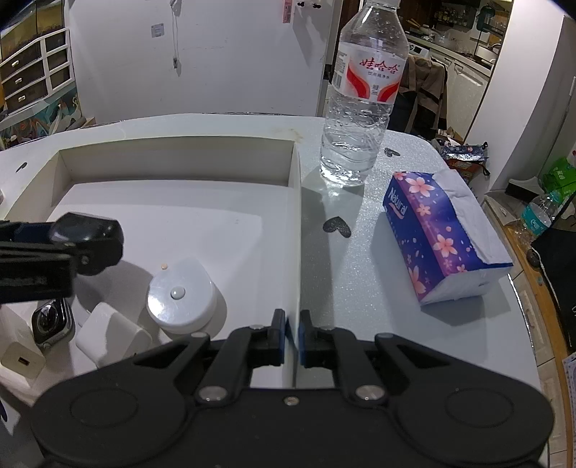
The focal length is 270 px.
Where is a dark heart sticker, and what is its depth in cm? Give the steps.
Pixel: (336, 225)
Opposite edges: (324, 222), (350, 229)
Apparent span = sqrt((350 - 324)^2 + (229 - 222)^2) = 27 px
Physical span: about 2.6 cm
Distance = focal length * physical span / apparent span = 270 * 2.6 / 27 = 26.0 cm
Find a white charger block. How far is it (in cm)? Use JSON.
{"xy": [108, 333], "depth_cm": 13.5}
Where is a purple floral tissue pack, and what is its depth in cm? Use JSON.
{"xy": [443, 236], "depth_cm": 18.4}
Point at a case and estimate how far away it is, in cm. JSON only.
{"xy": [88, 241], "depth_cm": 13.4}
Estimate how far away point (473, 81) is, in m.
1.188
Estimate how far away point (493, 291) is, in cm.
22.0
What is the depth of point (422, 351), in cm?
7.4
